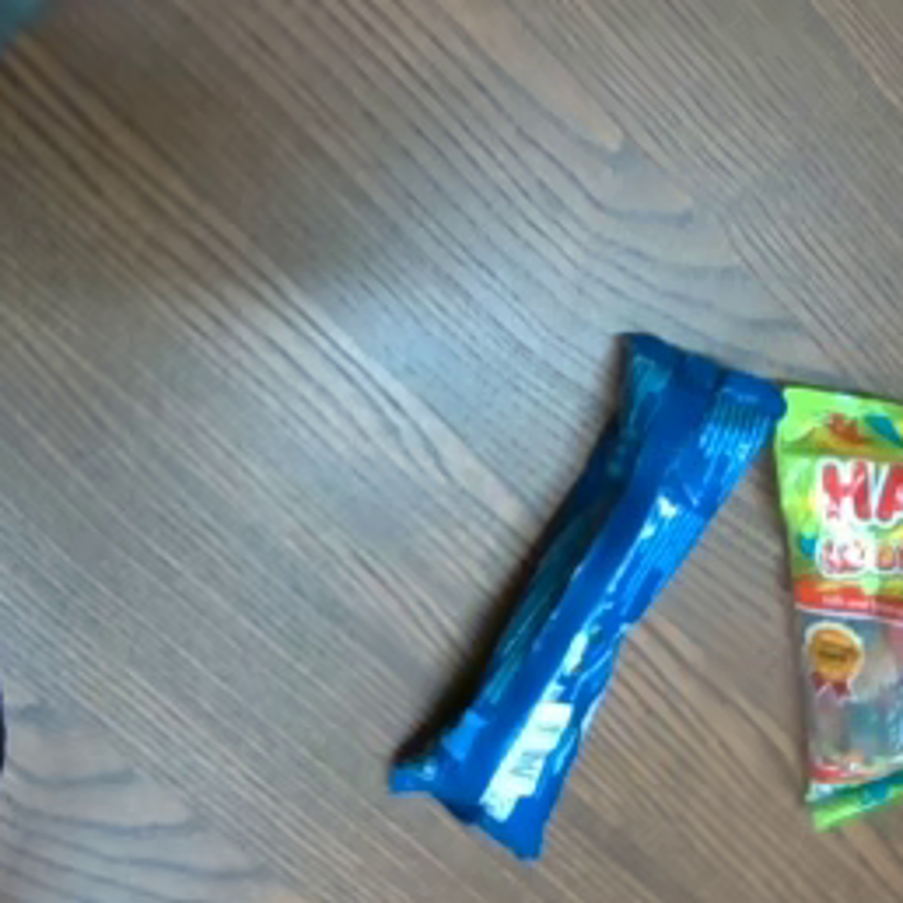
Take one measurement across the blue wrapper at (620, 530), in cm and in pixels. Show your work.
True size ≈ 18.5 cm
Endpoints: (462, 820), (713, 363)
Apparent size = √((713 − 462)² + (820 − 363)²) = 521 px
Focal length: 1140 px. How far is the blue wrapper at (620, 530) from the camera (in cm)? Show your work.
Distance = focal length × true size ÷ apparent size = 1140 × 18.5 ÷ 521 = 40.5 cm
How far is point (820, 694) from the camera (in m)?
0.467
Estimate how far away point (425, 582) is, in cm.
41.8
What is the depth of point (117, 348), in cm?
38.1
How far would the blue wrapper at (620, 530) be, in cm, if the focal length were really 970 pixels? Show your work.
Distance = focal length × true size ÷ apparent size = 970 × 18.5 ÷ 521 = 34.4 cm
